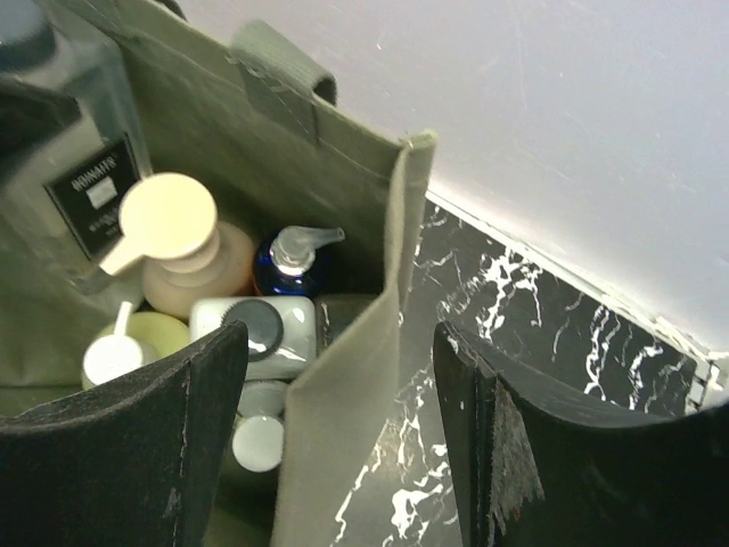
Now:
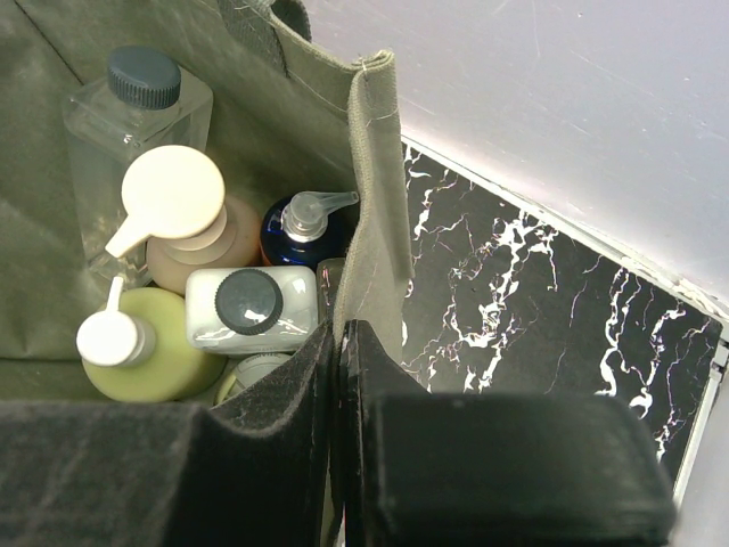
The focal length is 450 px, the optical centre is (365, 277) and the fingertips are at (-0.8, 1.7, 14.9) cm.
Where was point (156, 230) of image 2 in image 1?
[150, 251]
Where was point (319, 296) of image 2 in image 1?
[317, 326]
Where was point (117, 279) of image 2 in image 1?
[126, 304]
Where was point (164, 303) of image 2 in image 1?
[165, 328]
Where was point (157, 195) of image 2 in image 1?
[156, 221]
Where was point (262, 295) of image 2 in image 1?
[265, 324]
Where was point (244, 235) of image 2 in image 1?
[236, 261]
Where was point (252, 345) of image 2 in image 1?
[251, 372]
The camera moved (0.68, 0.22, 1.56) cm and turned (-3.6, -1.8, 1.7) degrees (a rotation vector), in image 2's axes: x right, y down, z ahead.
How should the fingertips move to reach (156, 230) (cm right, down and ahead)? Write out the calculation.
Match in image 1: (150, 251)
Lens distortion: small
Corrected for the turn = (150, 251) rotated by (3.6, 1.8, -1.7) degrees = (165, 229)
Disparity in x = 165 - 156 = 9 px, too small to triangulate
Depth by eye ~ 21.3 cm
Right of the camera = (x - centre x) * depth / focal length = (156 - 365) * 21.3 / 450 = -9.9 cm
Down from the camera = (y - centre y) * depth / focal length = (230 - 277) * 21.3 / 450 = -2.2 cm
Offset = (right, down, depth) - fingertips = (-9.9, -2.2, 21.3) - (-0.8, 1.7, 14.9) = (-9.1, -3.9, 6.4) cm
If I closed now, would that point be between the fingertips? no
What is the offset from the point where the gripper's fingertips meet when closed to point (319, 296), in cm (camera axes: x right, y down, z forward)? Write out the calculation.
Match in image 1: (317, 326)
Lens distortion: small
Corrected for the turn = (317, 326) rotated by (3.6, 1.8, -1.7) degrees = (333, 299)
Disparity in x = 333 - 319 = 14 px
Pixels from centre = 333 - 365 = -32 px
Depth = (focal length * move right - pixels from centre * move ahead) / disparity = (450 * 0.68 - (-32) * 1.56) / 14 = (306 - (-49.92)) / 14 = 355.92 / 14 = 25.4 cm
Right of the camera = (x - centre x) * depth / focal length = (319 - 365) * 25.4 / 450 = -2.6 cm
Down from the camera = (y - centre y) * depth / focal length = (296 - 277) * 25.4 / 450 = 1.1 cm
Offset = (right, down, depth) - fingertips = (-2.6, 1.1, 25.4) - (-0.8, 1.7, 14.9) = (-1.8, -0.6, 10.5) cm
If I closed now, would that point be between the fingertips? no
